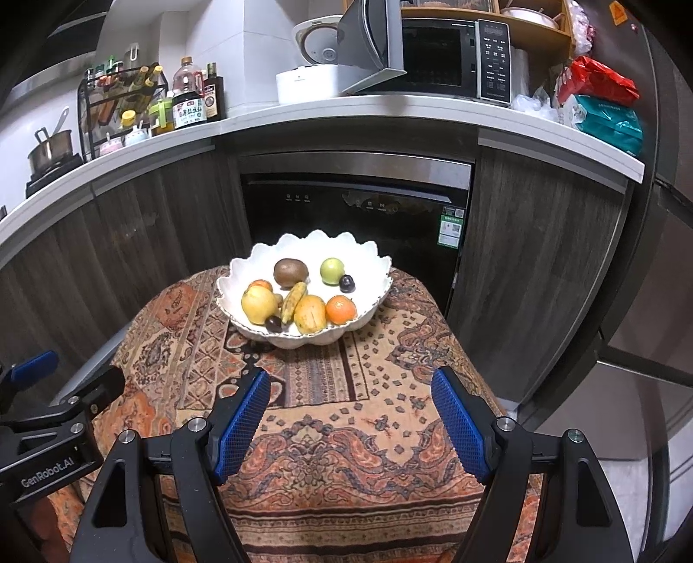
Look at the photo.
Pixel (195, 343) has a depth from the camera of 387 mm.
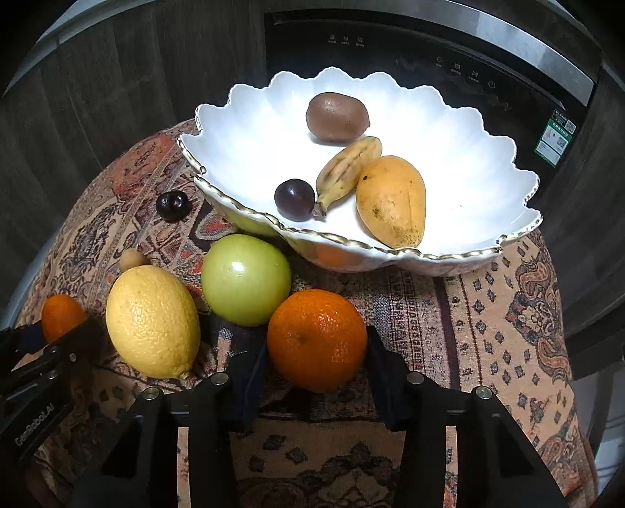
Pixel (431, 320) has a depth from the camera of 135 mm.
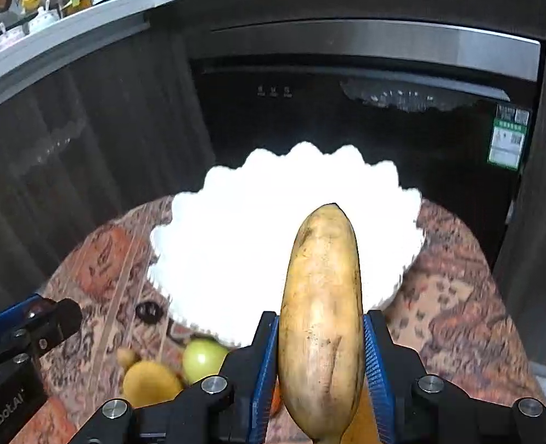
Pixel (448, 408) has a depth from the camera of 59 mm.
